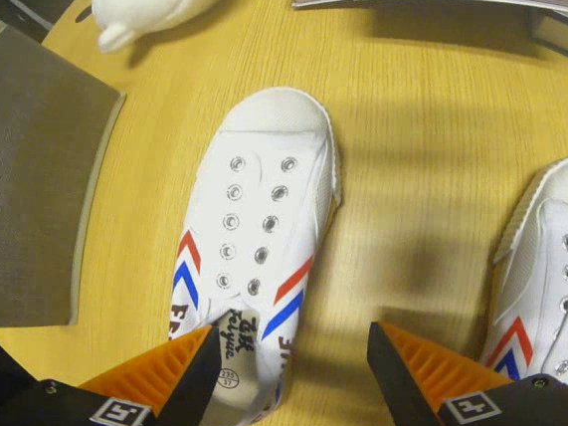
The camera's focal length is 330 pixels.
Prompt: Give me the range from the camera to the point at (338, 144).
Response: about 21.3 centimeters

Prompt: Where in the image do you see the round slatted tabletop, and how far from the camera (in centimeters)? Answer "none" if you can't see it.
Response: none

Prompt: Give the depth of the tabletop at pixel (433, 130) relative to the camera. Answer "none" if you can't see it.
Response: about 19.4 centimeters

